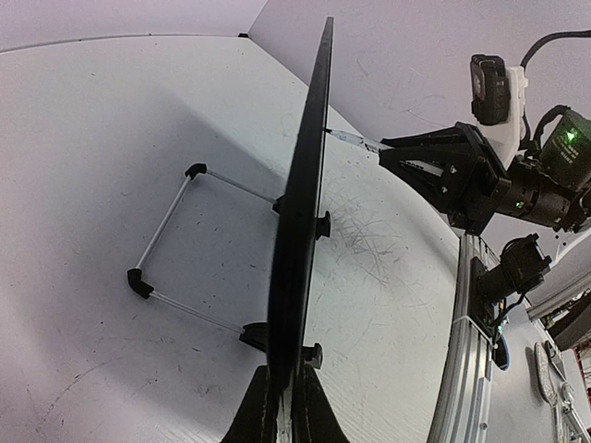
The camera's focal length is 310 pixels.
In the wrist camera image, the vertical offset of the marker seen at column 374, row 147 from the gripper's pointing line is three centimetres up.
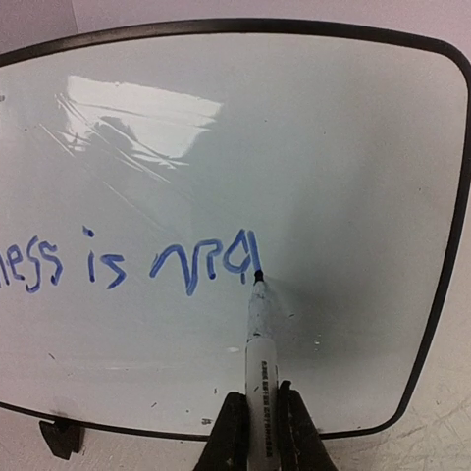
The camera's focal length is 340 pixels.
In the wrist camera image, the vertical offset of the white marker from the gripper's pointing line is one centimetre up.
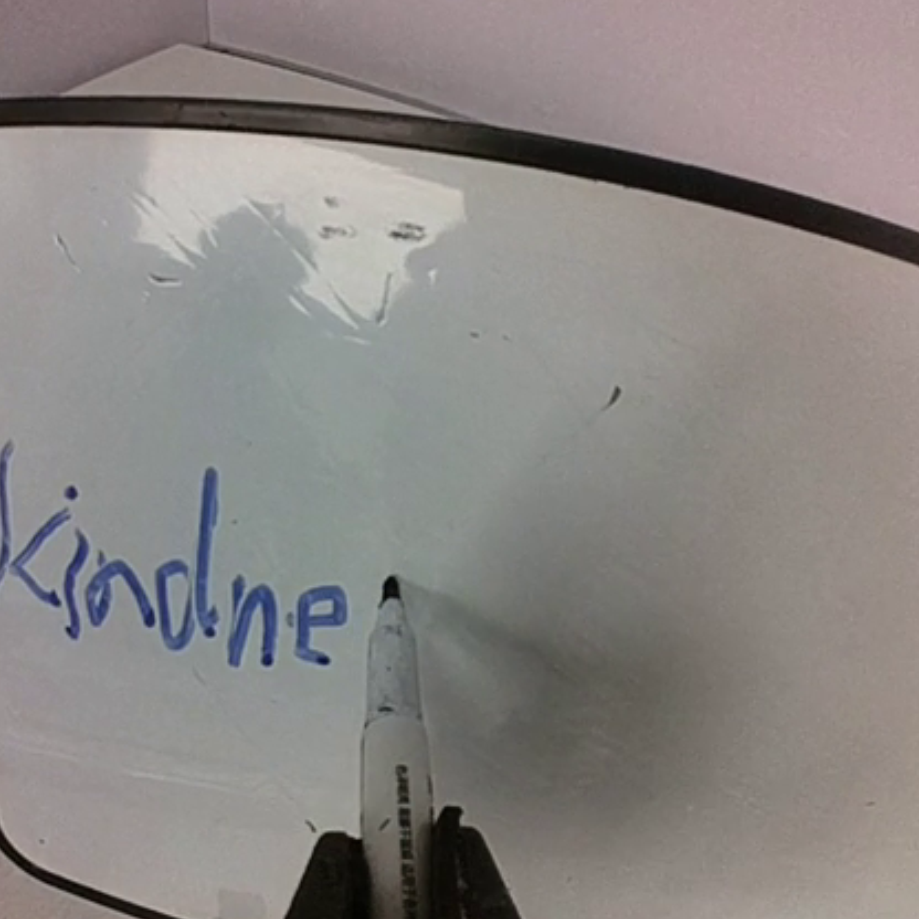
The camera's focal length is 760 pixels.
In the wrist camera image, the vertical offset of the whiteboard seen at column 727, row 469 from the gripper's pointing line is four centimetres up.
